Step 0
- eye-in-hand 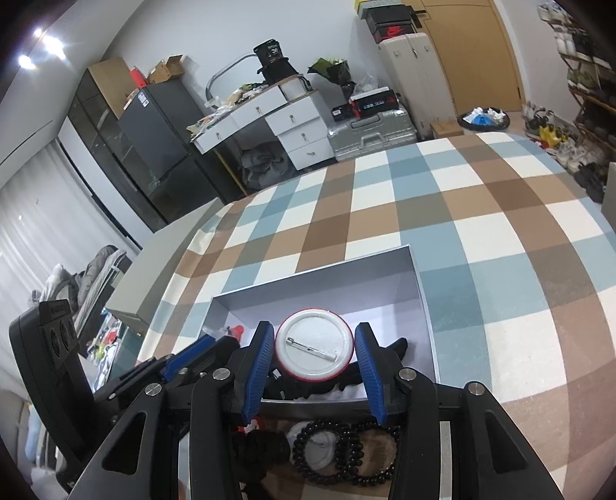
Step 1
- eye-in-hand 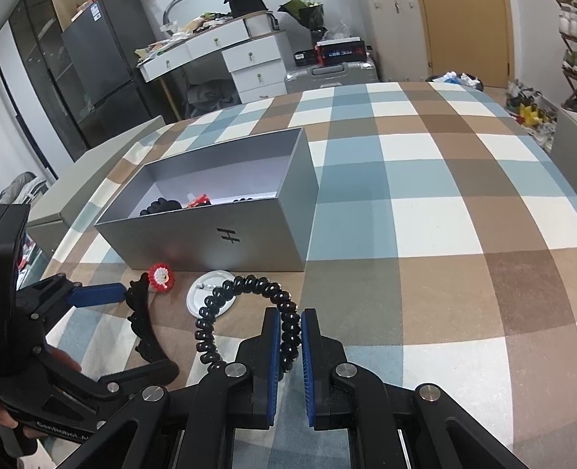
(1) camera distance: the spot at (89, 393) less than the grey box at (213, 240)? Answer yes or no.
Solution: yes
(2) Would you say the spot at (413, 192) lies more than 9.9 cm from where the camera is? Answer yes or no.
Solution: yes
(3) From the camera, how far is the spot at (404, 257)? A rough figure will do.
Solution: 17 cm
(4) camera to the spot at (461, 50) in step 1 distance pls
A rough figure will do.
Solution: 134 cm
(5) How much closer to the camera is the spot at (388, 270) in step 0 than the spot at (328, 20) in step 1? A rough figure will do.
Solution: 127 cm
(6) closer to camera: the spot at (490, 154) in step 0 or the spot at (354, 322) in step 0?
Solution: the spot at (354, 322) in step 0
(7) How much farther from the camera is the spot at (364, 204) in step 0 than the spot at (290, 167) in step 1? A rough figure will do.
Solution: 15 cm
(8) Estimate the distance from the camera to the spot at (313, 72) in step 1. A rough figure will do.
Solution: 117 cm
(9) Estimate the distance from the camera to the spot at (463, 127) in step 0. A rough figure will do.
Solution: 73 cm
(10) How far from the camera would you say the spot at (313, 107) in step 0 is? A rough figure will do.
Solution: 123 cm
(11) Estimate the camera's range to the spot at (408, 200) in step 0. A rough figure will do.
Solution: 28 cm
